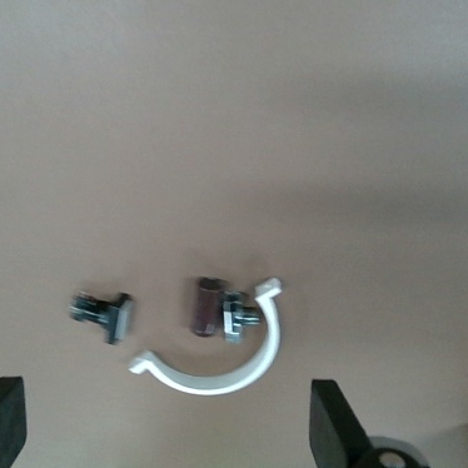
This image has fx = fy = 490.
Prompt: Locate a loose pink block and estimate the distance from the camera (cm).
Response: No loose pink block visible

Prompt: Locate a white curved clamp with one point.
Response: x=213, y=386

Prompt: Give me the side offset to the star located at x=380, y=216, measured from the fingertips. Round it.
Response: No star in view

